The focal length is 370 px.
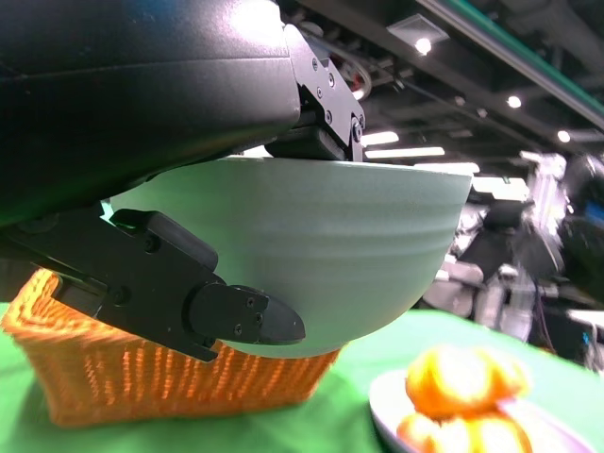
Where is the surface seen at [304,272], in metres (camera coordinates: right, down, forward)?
(-0.001, 0.017, 0.143)

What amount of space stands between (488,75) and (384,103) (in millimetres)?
1301

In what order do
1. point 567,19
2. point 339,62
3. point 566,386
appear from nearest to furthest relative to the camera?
point 566,386 < point 567,19 < point 339,62

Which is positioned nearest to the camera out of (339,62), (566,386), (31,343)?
(31,343)

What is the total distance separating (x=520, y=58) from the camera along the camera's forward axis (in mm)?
3674

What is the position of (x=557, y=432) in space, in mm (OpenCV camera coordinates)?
(240, 198, 352)

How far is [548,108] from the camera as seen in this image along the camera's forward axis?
449.6cm

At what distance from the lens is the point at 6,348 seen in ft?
1.198

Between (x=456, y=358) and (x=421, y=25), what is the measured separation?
410.7 centimetres

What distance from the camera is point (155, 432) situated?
28.3 cm

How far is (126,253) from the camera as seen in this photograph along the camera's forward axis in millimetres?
91

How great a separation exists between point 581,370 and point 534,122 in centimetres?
522.5

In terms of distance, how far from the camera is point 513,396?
302 millimetres

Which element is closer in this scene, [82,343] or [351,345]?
[82,343]

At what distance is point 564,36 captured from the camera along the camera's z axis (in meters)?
3.594

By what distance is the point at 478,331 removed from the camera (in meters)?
0.740

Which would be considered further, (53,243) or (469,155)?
(469,155)

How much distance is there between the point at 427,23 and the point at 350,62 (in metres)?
1.212

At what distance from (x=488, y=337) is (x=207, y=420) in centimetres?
59.5

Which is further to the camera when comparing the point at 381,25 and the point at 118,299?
the point at 381,25

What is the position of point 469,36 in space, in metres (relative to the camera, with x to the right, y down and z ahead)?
(1.543, -1.828, 3.495)

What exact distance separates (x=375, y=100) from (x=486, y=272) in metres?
3.678

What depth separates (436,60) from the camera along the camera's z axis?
13.476 ft
